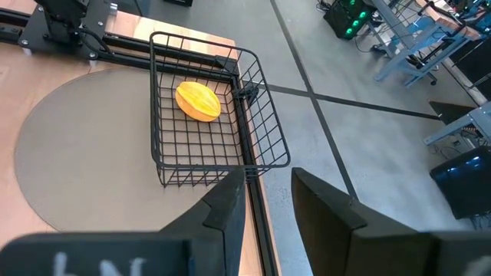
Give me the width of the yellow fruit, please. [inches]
3.9
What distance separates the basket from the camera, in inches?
19.8
